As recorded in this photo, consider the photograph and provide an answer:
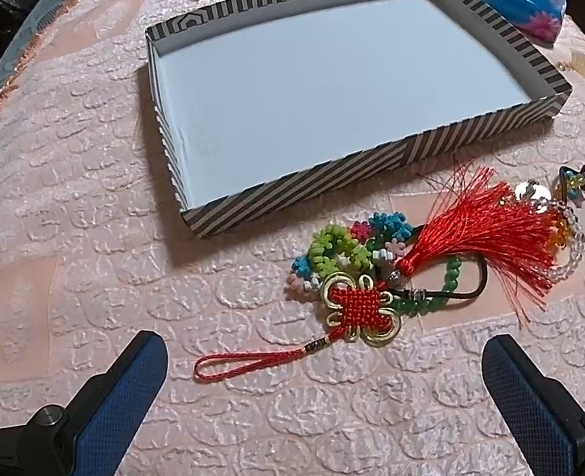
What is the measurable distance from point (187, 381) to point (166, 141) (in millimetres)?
157

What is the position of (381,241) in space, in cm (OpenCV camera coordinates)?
(5.5, 0.2, 22.9)

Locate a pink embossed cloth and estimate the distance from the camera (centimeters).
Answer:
(268, 418), 19.6 centimeters

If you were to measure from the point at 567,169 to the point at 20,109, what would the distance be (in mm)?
547

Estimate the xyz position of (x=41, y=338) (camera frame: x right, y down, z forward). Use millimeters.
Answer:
(-182, 72, 222)

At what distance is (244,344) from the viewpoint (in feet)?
0.711

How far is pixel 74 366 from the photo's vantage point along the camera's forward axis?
0.214 metres

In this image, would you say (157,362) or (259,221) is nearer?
(157,362)

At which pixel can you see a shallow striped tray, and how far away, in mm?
(502, 129), 259 mm

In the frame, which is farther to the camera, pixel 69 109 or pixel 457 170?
pixel 69 109

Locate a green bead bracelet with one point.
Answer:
[448,286]

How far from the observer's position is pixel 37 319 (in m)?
0.229

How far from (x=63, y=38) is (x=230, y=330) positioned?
1.475 ft

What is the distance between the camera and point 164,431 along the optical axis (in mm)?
195

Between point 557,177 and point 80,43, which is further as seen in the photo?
point 80,43

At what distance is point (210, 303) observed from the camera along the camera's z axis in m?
0.229

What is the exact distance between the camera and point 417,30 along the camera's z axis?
33.1cm

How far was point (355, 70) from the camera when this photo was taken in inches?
12.00

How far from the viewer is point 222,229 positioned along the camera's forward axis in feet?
0.801

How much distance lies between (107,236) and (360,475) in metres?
0.229

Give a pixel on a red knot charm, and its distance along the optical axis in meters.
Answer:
(360,310), 0.210 meters
